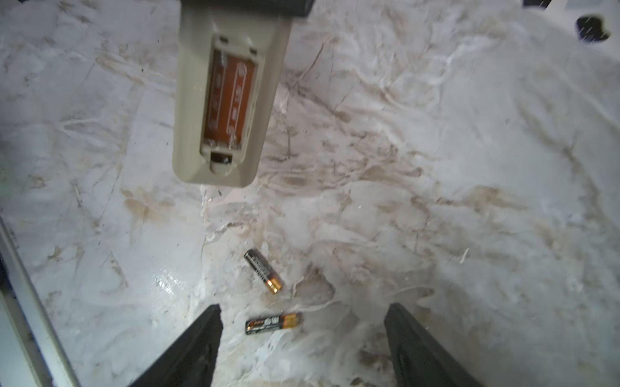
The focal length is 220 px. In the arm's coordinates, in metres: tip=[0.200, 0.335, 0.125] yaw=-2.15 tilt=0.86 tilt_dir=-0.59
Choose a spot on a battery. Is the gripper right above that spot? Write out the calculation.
Battery: pixel (255, 258)
Spot straight below the gripper: (301, 301)
Gap right in the picture ≈ -0.042 m
Gap up in the picture ≈ 0.033 m
Picture right, in the arm's axes = (cos(yaw), sin(yaw)) = (cos(-2.15), sin(-2.15)) = (-0.547, -0.837)
Picture up, in the arm's axes = (-sin(yaw), cos(yaw)) = (0.837, -0.547)
Move = gap right × picture right + gap up × picture up = -0.042 × (-0.547, -0.837) + 0.033 × (0.837, -0.547) = (0.051, 0.017) m
New position = tip + move = (0.200, 0.335) + (0.051, 0.017) = (0.251, 0.352) m
Length of the move = √(0.051² + 0.017²) = 0.054 m
Lined up (within 0.02 m)? 0.054 ≥ 0.02, so no
